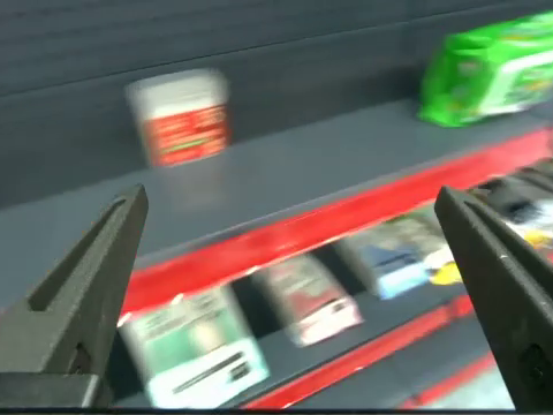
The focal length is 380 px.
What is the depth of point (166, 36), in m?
0.550
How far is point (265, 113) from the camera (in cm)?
55.7
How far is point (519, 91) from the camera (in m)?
0.473
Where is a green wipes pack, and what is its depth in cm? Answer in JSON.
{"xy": [498, 69], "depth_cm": 43.3}
